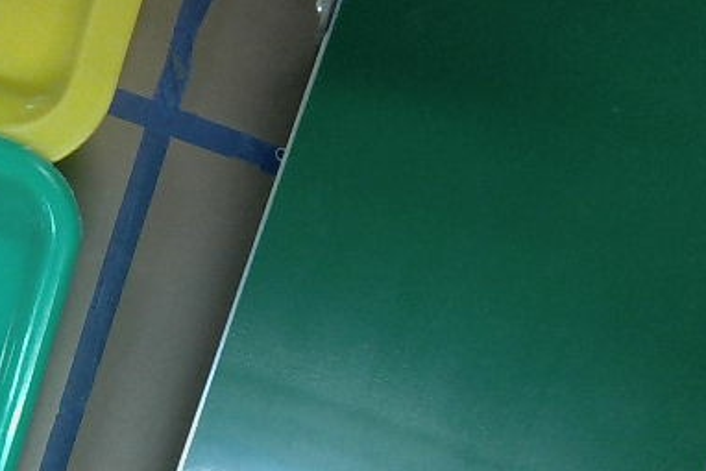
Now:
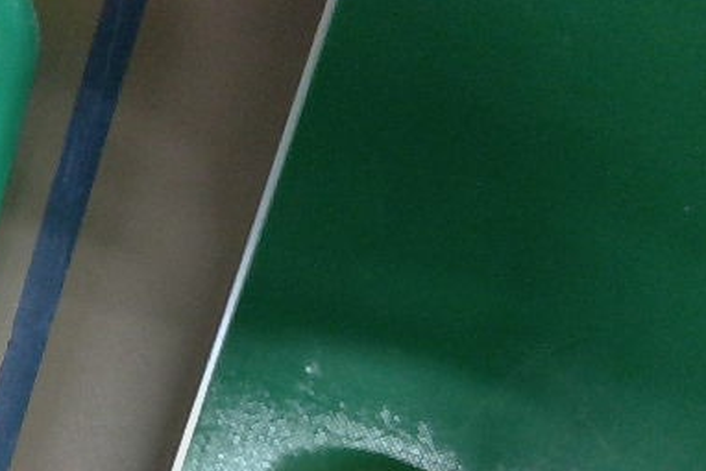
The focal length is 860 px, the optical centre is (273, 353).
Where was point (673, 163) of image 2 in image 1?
[466, 333]
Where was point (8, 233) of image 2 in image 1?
[58, 342]
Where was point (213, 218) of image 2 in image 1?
[198, 333]
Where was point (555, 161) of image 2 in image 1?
[393, 331]
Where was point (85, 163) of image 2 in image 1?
[111, 296]
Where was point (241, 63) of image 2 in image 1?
[217, 231]
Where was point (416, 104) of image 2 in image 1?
[307, 297]
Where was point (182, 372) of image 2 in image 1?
[176, 437]
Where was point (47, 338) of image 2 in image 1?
[83, 413]
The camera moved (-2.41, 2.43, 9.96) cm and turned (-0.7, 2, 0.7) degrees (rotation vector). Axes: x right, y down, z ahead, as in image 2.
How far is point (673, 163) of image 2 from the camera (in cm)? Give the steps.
Same point in image 1: (466, 333)
Lens distortion: small
Without the rotation = (466, 333) rotated by (0.7, -2, -0.7) degrees = (434, 321)
Parallax in x = 434 - 673 = -239 px
Pixels from centre = 434 - 273 = 161 px
Depth = (focal length × move right - pixels from centre × move ahead) / parallax = (860 × (-2.41) - 161 × 9.96) / (-239) = (-2072.6 - 1603.56) / (-239) = -3676.16 / (-239) = 15.4 cm
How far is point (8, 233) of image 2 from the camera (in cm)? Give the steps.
Same point in image 1: (58, 342)
Lens distortion: small
Without the rotation = (58, 342) rotated by (0.7, -2, -0.7) degrees = (26, 334)
Parallax in y = 334 - 233 = 101 px
Pixels from centre = 334 - 353 = -19 px
Depth = (focal length × move down - pixels from centre × move ahead) / parallax = (860 × 2.43 - (-19) × 9.96) / 101 = (2089.8 - (-189.24)) / 101 = 2279.04 / 101 = 22.6 cm
